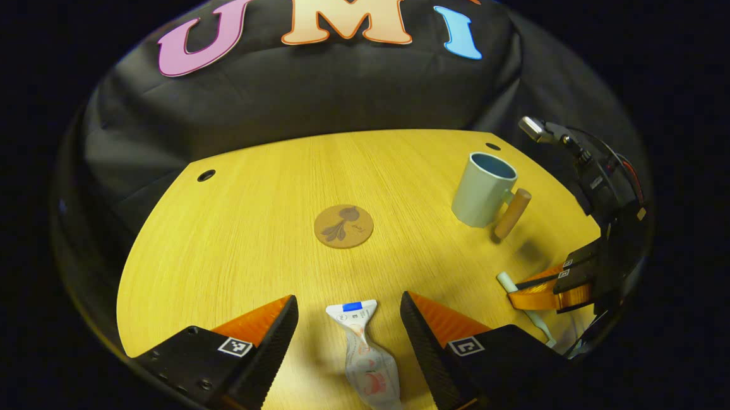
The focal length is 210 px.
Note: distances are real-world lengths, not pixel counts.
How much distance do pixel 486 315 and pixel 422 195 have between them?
0.754 feet

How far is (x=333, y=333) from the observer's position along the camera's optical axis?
15.2 centimetres

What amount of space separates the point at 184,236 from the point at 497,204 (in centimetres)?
47.4

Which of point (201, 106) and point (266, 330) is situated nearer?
point (266, 330)

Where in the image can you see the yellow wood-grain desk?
[249,236]

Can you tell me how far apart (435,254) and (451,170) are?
24.6 cm

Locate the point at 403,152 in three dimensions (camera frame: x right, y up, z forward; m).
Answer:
(0.093, 0.140, 0.457)

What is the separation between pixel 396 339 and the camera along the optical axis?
0.15 meters

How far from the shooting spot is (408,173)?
1.255 feet

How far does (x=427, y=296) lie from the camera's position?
0.610 ft

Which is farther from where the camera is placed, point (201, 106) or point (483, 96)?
point (483, 96)

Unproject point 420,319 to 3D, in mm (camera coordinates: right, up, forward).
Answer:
(35, -78, 101)

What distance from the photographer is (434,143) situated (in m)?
0.52

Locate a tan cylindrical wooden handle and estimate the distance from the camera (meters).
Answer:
[512, 215], 0.195 meters

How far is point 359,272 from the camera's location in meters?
0.21

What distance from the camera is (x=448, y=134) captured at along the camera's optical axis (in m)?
0.60

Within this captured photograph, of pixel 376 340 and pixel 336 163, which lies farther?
pixel 336 163

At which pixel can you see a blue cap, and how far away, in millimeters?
(353, 306), 166 millimeters

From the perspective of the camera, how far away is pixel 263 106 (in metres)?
0.41

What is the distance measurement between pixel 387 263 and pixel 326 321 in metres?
0.10
